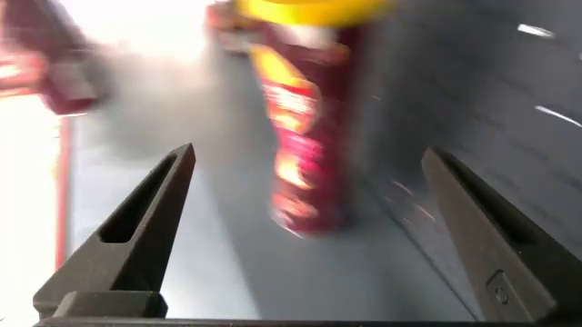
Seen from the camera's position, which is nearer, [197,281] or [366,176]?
[197,281]

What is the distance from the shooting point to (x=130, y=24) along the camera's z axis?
1.846 feet

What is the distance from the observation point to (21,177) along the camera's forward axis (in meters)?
0.331

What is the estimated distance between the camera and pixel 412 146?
246 mm

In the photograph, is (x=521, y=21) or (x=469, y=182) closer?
(x=469, y=182)

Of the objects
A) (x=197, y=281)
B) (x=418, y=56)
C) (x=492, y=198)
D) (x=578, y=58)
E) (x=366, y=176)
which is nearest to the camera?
(x=492, y=198)

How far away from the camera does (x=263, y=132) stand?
0.391 meters

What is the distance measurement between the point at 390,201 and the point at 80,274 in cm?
28.0

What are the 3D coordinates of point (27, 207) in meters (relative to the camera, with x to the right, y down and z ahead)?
(-0.272, 0.045, 0.306)

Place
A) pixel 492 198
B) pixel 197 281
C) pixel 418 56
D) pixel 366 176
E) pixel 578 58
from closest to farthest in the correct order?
pixel 492 198 → pixel 578 58 → pixel 418 56 → pixel 197 281 → pixel 366 176

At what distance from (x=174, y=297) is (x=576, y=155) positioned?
292 mm

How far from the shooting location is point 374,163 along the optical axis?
11.78 inches

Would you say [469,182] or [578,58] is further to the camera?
[578,58]

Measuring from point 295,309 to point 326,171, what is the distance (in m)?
0.125

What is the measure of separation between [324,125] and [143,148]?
271mm

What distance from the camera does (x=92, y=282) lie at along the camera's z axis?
0.209 ft

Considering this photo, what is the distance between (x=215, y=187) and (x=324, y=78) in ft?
0.698

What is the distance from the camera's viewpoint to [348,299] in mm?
257

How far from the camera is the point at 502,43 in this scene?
0.522ft

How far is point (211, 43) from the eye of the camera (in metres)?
0.526

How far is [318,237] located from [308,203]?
66mm

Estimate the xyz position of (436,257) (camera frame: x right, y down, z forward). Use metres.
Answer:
(0.138, 0.088, 0.277)

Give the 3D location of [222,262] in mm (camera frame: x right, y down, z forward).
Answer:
(-63, 91, 275)
